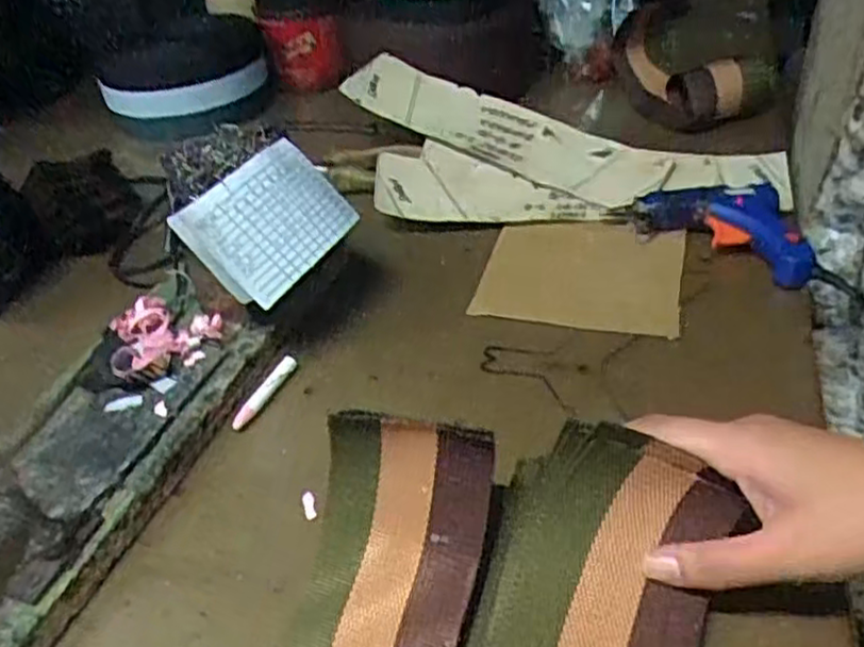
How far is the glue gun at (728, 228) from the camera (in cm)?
54.5
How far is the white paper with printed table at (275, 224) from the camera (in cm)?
45.8
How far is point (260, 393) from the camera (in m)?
0.46
